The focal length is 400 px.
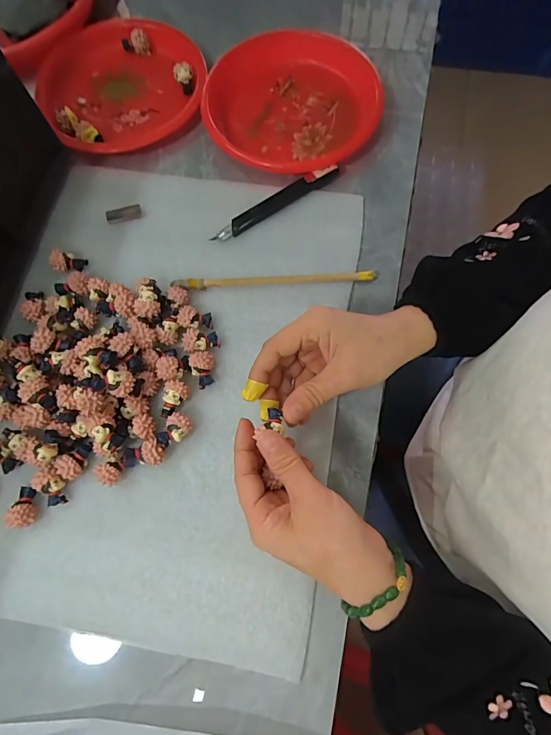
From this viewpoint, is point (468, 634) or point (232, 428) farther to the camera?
point (232, 428)

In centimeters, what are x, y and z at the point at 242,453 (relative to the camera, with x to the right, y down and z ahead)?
(-2.3, 5.9, 27.1)

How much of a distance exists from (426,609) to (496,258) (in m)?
0.248

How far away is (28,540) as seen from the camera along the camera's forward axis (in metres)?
0.309

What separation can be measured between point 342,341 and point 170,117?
33.5 cm

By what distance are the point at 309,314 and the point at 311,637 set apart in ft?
0.759

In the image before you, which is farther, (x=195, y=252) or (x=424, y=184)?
(x=424, y=184)

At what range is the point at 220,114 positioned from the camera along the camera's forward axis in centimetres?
40.3

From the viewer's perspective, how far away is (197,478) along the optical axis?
0.316m

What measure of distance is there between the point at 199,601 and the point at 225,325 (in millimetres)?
218

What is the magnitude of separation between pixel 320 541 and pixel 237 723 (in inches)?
6.13

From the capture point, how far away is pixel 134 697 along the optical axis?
277 millimetres

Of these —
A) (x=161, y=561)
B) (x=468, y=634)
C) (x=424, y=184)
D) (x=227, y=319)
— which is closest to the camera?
(x=468, y=634)

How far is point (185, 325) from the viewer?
1.117ft

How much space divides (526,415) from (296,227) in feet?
0.811

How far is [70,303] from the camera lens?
353mm

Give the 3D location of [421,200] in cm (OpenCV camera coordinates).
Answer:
(34.6, -39.6, 94.0)

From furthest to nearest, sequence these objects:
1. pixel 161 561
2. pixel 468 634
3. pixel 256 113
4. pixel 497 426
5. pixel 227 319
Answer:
pixel 256 113 > pixel 227 319 > pixel 161 561 > pixel 497 426 > pixel 468 634

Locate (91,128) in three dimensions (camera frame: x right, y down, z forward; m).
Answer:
(-0.191, -0.248, 0.412)

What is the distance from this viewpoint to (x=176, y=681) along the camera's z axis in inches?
10.93

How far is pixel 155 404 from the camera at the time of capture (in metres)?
0.332

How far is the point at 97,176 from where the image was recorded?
1.337ft

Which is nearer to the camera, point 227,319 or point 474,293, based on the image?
point 474,293
